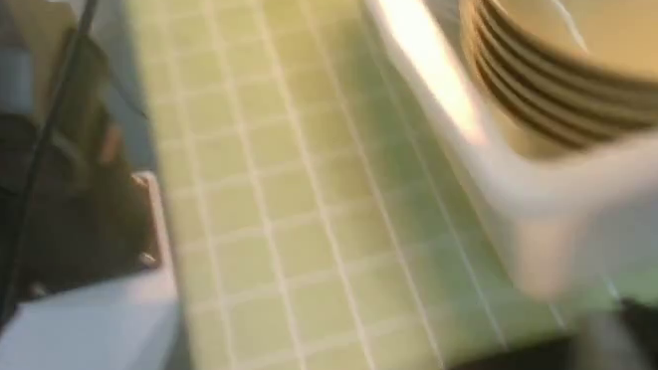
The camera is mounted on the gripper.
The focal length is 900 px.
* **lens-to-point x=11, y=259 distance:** 541mm
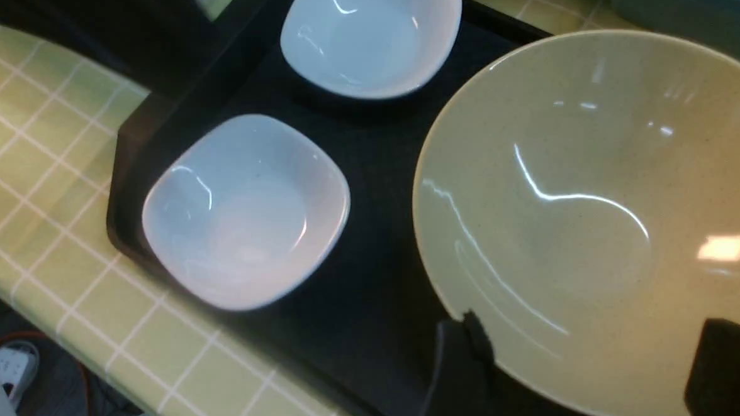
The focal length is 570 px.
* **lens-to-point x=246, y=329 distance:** 360mm
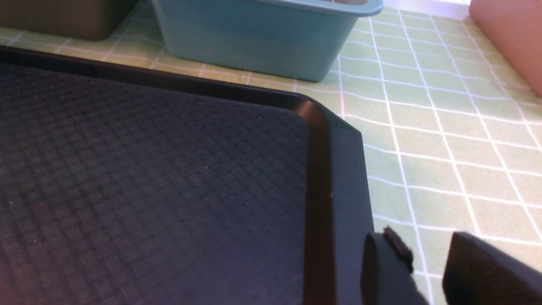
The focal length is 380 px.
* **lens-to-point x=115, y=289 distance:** 192mm
